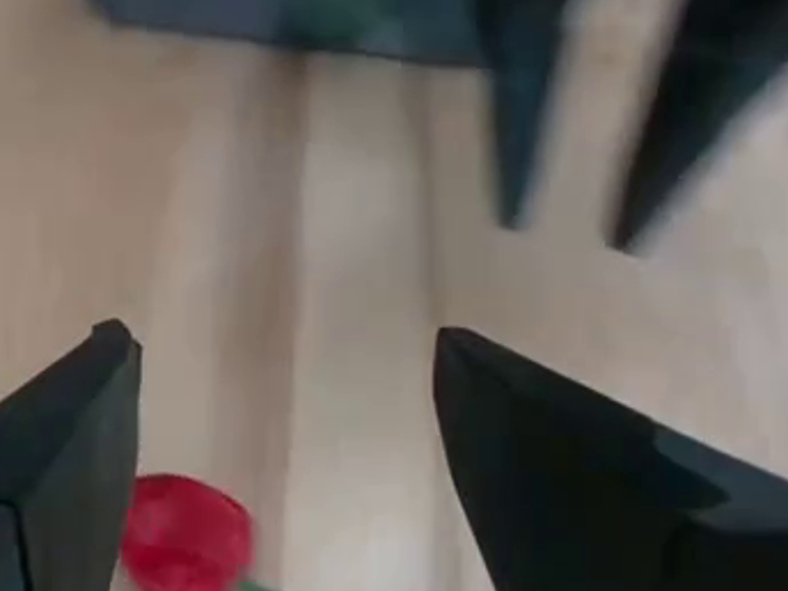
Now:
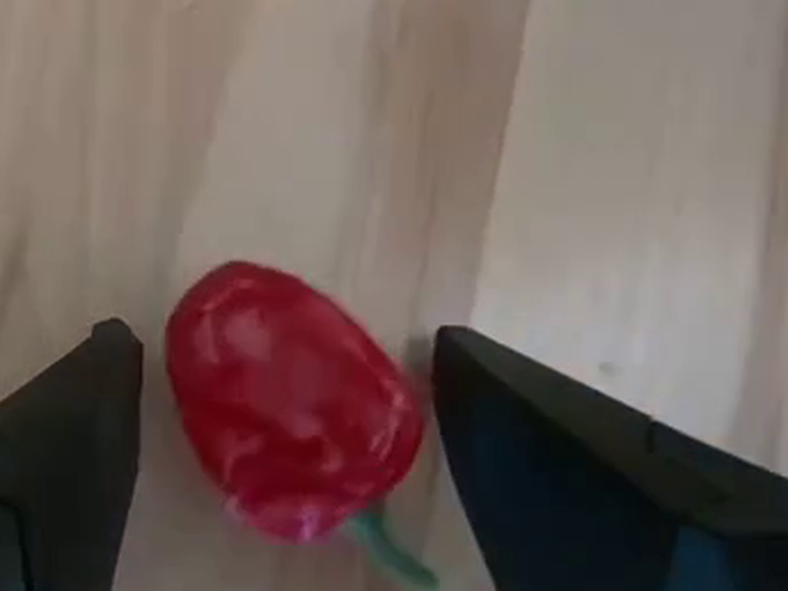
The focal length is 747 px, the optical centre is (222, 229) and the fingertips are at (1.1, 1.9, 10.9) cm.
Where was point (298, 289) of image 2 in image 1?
[195, 485]
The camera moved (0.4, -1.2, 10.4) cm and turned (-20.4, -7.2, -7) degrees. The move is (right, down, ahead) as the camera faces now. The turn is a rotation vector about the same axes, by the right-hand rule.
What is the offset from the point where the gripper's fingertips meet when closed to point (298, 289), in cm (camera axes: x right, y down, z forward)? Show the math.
In image 1: (195, 485)
Lens distortion: small
Corrected for the turn = (195, 485) rotated by (20.4, 7.2, 7) degrees = (275, 211)
Shift in y = 211 − 289 = -78 px
Pixels from centre = 211 − 229 = -18 px
Depth = (focal length × move down − pixels from centre × move ahead) ÷ shift = (747 × (-1.2) − (-18) × 10.4) ÷ (-78) = (-896.4 − (-187.2)) ÷ (-78) = -709.2 ÷ (-78) = 9.1 cm
Right of the camera = (x − centre x) × depth ÷ focal length = (298 − 222) × 9.1 ÷ 747 = 0.9 cm
Down from the camera = (y − centre y) × depth ÷ focal length = (289 − 229) × 9.1 ÷ 747 = 0.7 cm
From the fingertips = (right, down, depth) − fingertips = (0.9, 0.7, 9.1) − (1.1, 1.9, 10.9) = (-0.2, -1.2, -1.8) cm
Between the fingers? maybe
